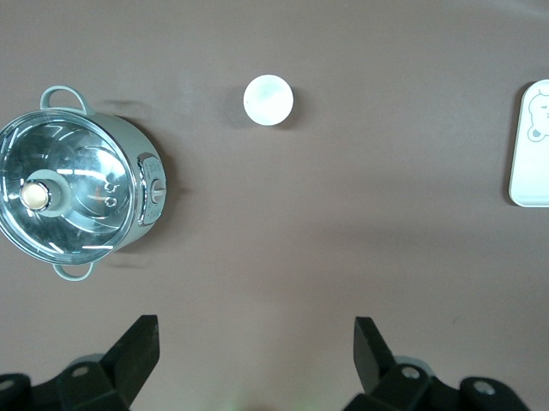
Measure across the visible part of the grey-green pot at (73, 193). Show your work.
Actual span ≈ 26.6 cm
Edges: (13, 242), (131, 124)
Span in the image = sqrt((131 - 13)^2 + (242 - 124)^2) = 167 px
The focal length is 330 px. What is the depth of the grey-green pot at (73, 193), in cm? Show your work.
Depth = focal length * actual span / span in the image = 330 * 26.6 / 167 = 52.6 cm
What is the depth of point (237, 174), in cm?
62.7
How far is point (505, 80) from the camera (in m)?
0.575
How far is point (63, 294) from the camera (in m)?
0.692
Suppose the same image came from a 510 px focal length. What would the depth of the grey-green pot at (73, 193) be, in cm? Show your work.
Depth = focal length * actual span / span in the image = 510 * 26.6 / 167 = 81.2 cm
